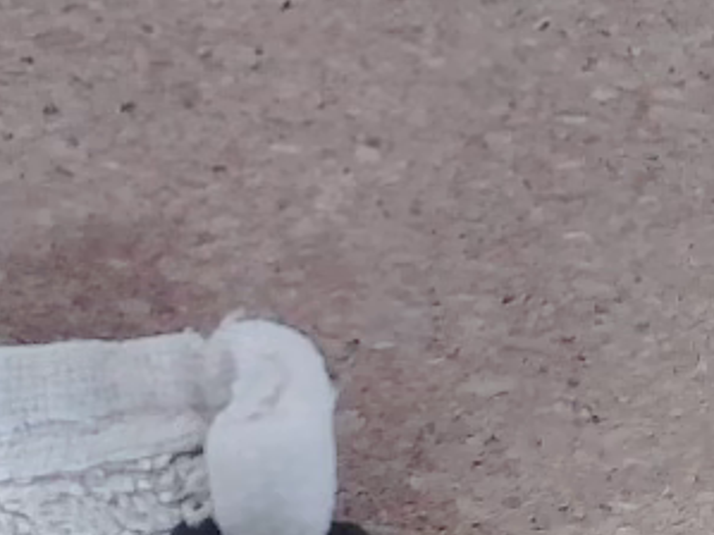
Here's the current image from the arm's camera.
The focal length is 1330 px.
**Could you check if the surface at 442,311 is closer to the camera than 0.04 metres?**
no

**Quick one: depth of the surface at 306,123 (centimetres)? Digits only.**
10

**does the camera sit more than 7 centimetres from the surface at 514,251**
yes

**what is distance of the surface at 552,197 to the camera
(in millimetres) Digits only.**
102

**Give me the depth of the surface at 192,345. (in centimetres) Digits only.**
10

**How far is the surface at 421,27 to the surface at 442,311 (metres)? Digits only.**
0.02

